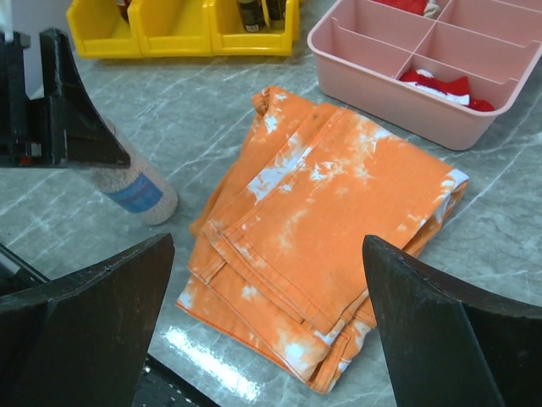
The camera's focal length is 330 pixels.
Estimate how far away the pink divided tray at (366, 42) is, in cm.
41.3
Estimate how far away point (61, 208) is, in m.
0.47
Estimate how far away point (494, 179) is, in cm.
38.0
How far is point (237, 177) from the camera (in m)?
0.39
